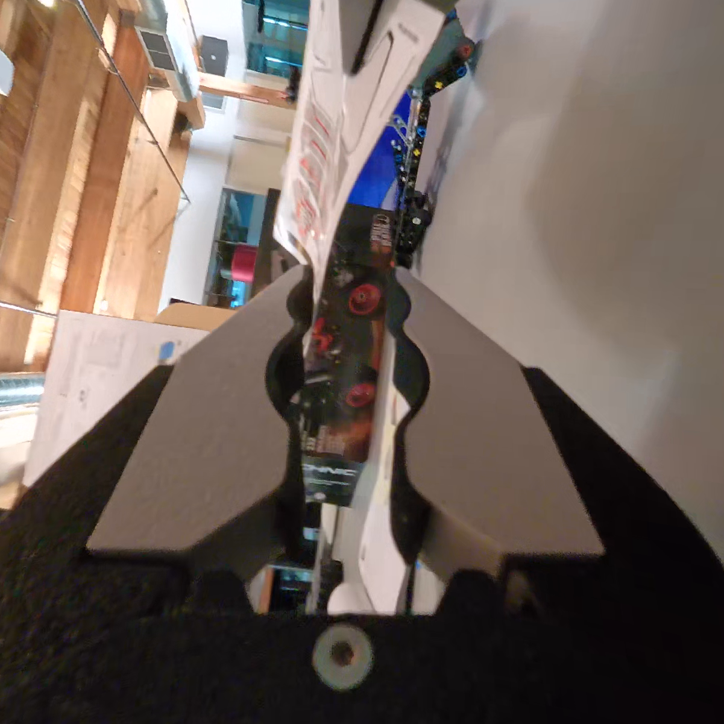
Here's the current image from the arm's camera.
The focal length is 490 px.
**In the actual world, the raised sticker sheet at (333, 144) is how far from the spot at (447, 470)?
[A] 85 millimeters [B] 58 millimeters [C] 40 millimeters [D] 123 millimeters**
A

**Find the depth of the raised sticker sheet at (333, 144).
[A] 75 millimeters [B] 118 millimeters**
B

**How far is the spot at (403, 491) located from the spot at (17, 506)?
[A] 444 millimeters [B] 56 millimeters [C] 111 millimeters [D] 222 millimeters**
B

**Could you check which is nearer to the camera, the spot at (361, 108) or the spot at (447, 470)?
[A] the spot at (447, 470) [B] the spot at (361, 108)**
A

**Do you think the spot at (380, 219) or the spot at (403, 491) is closer to the camera?
[A] the spot at (403, 491) [B] the spot at (380, 219)**
A

**Tell me by how much the spot at (385, 480) is farther from the camera than the spot at (17, 506).
[A] 209 millimeters [B] 319 millimeters**
B

**Checking: how far is the spot at (721, 443) from the spot at (385, 480)?
[A] 503 millimeters [B] 844 millimeters [C] 300 millimeters [D] 179 millimeters**
C

**Find out if the spot at (721, 443) is farther than 200 millimeters from the camera
[A] Yes [B] No**
B

